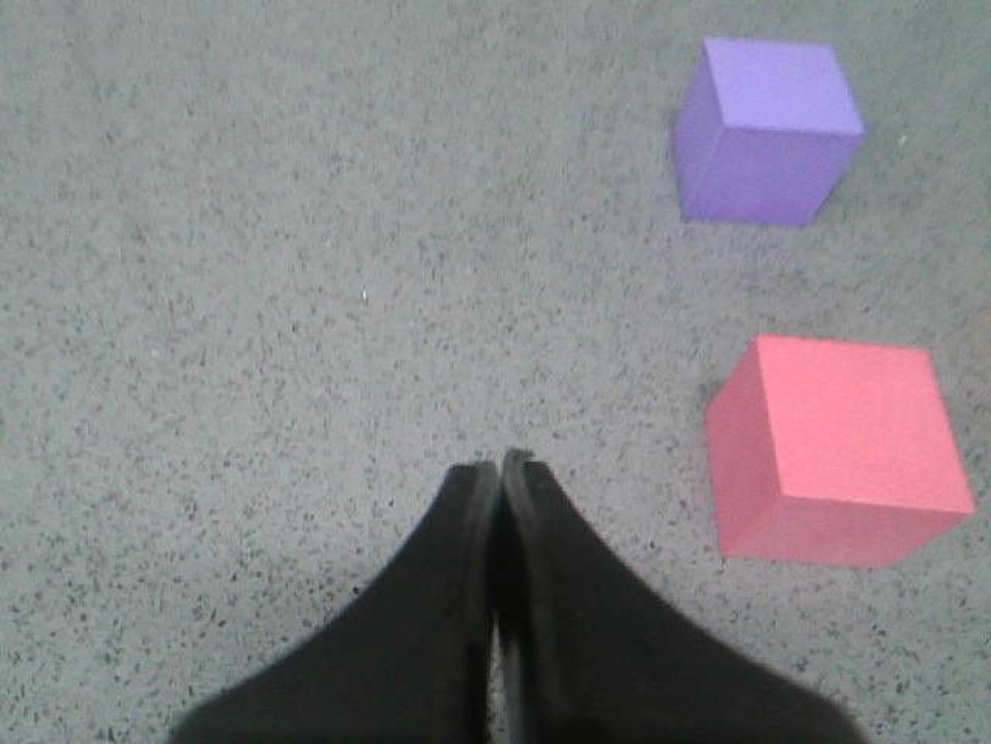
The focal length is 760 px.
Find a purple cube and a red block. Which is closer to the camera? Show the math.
Purple cube: at (768, 130), depth ≈ 32.1 cm
Red block: at (838, 468), depth ≈ 23.3 cm
Depths: 23.3 < 32.1
Answer: red block
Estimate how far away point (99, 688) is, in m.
0.238
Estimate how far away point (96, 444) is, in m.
0.282
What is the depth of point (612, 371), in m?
0.316
